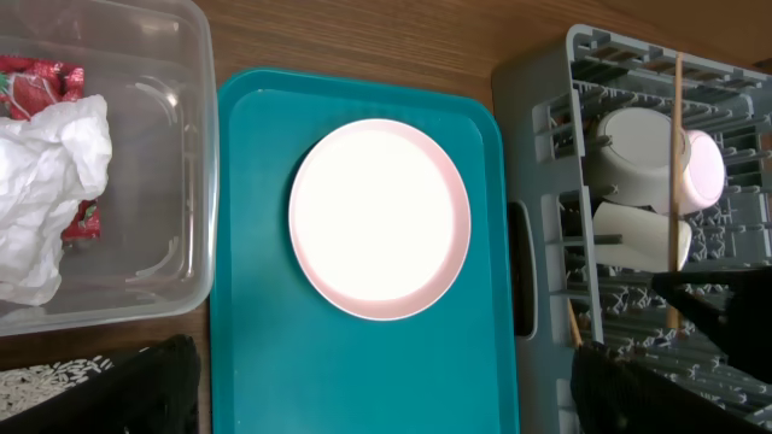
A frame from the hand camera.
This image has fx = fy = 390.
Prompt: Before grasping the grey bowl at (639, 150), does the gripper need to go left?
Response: no

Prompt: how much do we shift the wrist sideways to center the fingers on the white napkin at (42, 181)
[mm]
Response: left 201 millimeters

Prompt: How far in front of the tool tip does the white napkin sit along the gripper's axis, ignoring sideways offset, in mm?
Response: 141 millimeters

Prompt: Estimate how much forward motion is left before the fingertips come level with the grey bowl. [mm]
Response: 336 millimeters

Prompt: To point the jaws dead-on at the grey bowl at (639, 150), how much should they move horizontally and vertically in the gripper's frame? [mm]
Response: right 271 millimeters / down 46 millimeters

